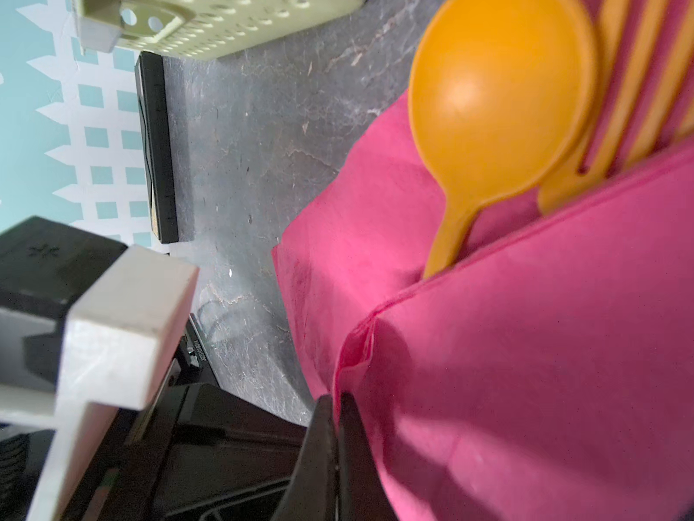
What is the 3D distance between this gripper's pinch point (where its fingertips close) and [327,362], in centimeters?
5.2

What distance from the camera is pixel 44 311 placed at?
2.44 inches

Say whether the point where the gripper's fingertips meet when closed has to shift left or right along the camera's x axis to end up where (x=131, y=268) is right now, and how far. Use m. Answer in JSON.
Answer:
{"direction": "left", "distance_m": 0.055}

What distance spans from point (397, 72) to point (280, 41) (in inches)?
3.47

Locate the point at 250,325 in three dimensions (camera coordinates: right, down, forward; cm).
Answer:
(-8.0, 5.0, 24.0)

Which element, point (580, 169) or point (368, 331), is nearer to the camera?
point (580, 169)

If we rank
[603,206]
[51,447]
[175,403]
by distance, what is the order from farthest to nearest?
1. [175,403]
2. [51,447]
3. [603,206]

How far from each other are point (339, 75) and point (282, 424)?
0.470 feet

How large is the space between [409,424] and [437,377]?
0.02 metres

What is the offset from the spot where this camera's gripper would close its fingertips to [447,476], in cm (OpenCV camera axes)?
(3.5, 1.4, -0.4)

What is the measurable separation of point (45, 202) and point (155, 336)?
2.027 feet

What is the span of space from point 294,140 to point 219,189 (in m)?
0.14

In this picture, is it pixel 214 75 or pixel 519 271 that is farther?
pixel 214 75

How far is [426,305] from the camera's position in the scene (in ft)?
0.29

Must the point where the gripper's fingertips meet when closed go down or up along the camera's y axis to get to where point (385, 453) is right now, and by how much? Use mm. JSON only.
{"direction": "down", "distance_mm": 18}

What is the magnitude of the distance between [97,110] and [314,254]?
566 millimetres

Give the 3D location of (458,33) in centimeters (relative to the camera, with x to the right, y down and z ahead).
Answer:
(2.5, -4.7, 6.3)

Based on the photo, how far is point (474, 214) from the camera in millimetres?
79

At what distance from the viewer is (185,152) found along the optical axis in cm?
34.1

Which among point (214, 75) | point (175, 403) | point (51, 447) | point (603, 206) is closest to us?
point (603, 206)

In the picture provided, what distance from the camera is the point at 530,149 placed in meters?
0.06

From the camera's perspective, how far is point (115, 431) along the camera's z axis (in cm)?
11.5

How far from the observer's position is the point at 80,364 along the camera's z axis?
68 mm

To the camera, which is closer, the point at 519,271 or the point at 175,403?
the point at 519,271

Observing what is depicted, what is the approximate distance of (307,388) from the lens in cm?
17.8

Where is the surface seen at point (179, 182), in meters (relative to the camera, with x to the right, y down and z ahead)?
(-0.231, -0.101, 0.390)

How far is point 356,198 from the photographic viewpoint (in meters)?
0.11
